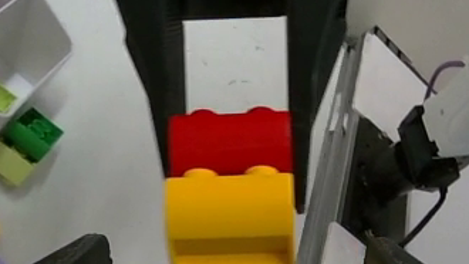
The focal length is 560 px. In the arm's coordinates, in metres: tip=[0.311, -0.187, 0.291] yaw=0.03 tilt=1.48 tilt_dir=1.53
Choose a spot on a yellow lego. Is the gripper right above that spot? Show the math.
Yellow lego: pixel (230, 239)
Going straight down, the gripper lands at: (233, 249)
Gap right in the image ≈ -0.009 m
Gap up in the image ≈ -0.005 m
Image right, in the arm's axes = (cos(yaw), sin(yaw)) = (cos(0.03), sin(0.03)) = (1.000, 0.030)
Image up, in the arm's axes = (-sin(yaw), cos(yaw)) = (-0.030, 1.000)
Move = gap right · image right + gap up · image up = -0.009 · (1.000, 0.030) + (-0.005) · (-0.030, 1.000) = (-0.009, -0.005) m
New position = tip + move = (0.311, -0.187) + (-0.009, -0.005) = (0.302, -0.192) m
Distance to move = √((-0.009)² + (-0.005)²) = 0.010 m
Lined up (within 0.02 m)? 0.010 < 0.02, so yes
